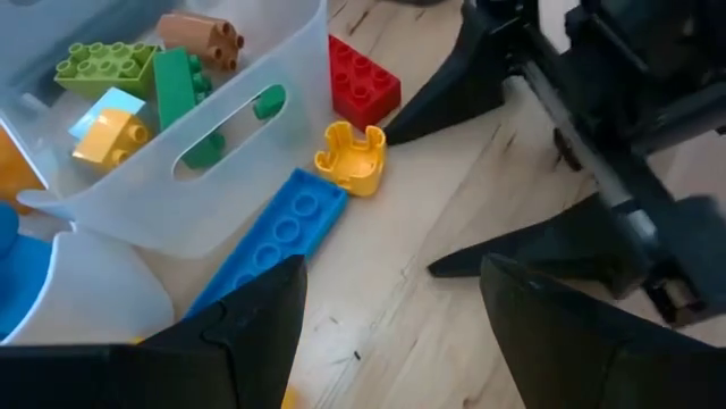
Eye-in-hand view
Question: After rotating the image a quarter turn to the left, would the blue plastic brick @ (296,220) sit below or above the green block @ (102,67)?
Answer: above

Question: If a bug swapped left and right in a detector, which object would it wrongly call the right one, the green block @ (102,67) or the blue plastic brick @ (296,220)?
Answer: the green block

